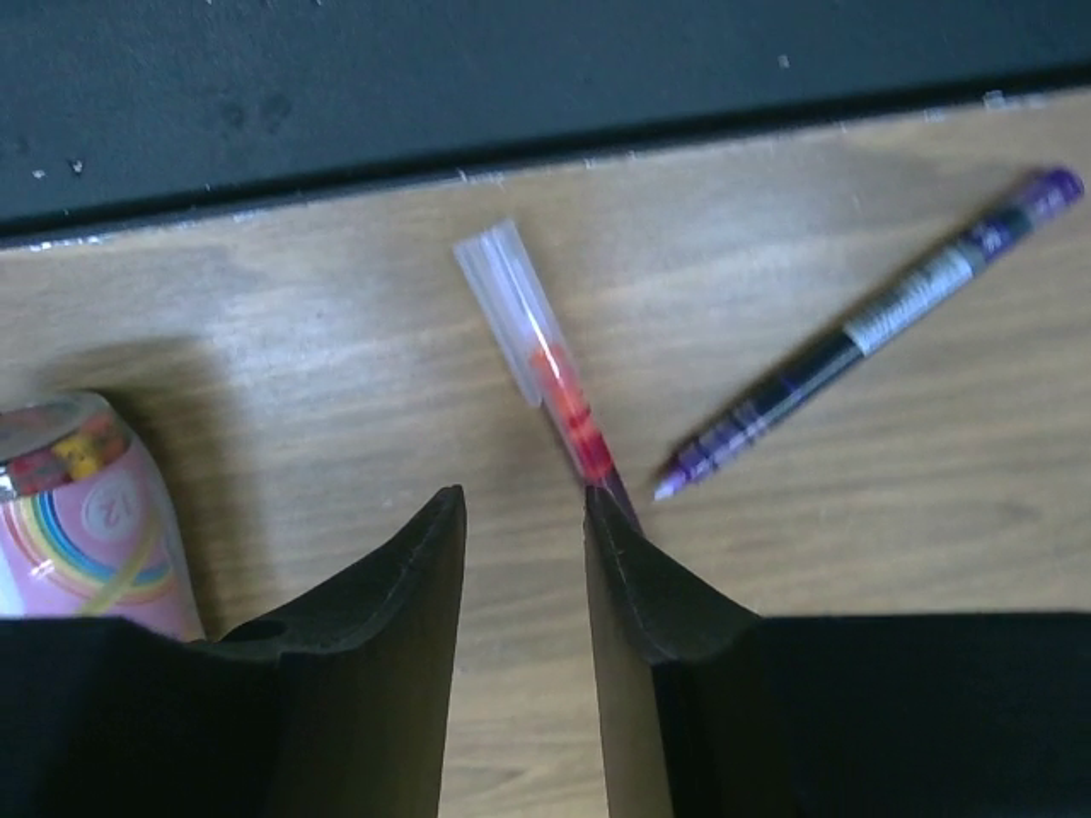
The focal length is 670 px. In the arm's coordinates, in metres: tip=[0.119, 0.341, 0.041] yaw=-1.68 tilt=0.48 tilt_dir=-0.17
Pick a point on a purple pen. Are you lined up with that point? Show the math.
Purple pen: at (1050, 191)
Spot straight below the gripper: (522, 446)
Error right in the picture ~ 0.120 m
Error up in the picture ~ 0.063 m
Picture right, in the arm's axes = (cos(yaw), sin(yaw)) = (cos(-1.68), sin(-1.68)) = (-0.109, -0.994)
Picture up, in the arm's axes = (-sin(yaw), cos(yaw)) = (0.994, -0.109)
Move = error right * picture right + error up * picture up = 0.120 * (-0.109, -0.994) + 0.063 * (0.994, -0.109) = (0.050, -0.126) m
New position = tip + move = (0.119, 0.341) + (0.050, -0.126) = (0.169, 0.215) m
Distance to move = sqrt(0.050**2 + (-0.126)**2) = 0.136 m
Lined up (within 0.02 m)? 0.136 >= 0.02, so no
